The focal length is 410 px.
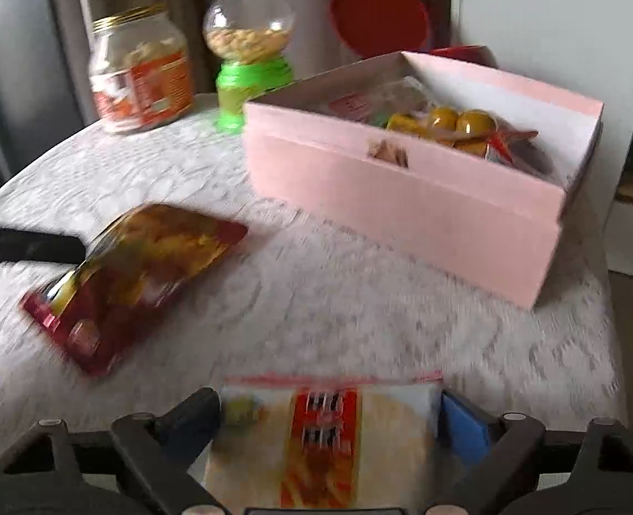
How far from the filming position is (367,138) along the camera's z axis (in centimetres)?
20.1

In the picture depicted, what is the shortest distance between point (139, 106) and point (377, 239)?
32.6 cm

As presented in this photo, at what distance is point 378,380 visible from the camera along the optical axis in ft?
0.534

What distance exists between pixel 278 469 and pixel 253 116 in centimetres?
20.7

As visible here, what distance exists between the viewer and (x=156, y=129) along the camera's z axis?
16.65 inches

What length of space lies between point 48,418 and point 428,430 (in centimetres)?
16.6

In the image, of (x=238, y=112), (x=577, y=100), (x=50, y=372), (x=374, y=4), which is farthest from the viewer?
(x=374, y=4)

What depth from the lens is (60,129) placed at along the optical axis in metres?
0.694

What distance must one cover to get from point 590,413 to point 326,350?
12.1 cm

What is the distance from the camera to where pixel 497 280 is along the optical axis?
188mm

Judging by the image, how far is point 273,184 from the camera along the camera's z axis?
0.269 meters

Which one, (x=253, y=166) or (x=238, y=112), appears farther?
(x=238, y=112)

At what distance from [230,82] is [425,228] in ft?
0.859

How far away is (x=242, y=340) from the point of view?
185mm

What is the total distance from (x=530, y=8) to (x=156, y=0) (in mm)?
717

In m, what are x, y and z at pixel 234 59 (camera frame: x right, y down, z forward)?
(-0.077, -0.188, 0.351)

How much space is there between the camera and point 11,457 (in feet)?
0.197

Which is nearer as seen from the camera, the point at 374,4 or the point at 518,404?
the point at 518,404

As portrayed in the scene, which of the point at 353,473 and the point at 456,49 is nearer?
the point at 353,473

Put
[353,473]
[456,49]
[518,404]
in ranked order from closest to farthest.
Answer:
[353,473]
[518,404]
[456,49]

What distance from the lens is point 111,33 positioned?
1.209ft

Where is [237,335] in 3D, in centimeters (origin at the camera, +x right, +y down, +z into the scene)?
(-3.7, 3.6, 18.7)

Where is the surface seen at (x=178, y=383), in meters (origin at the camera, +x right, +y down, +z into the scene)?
(-0.061, 0.054, 0.168)
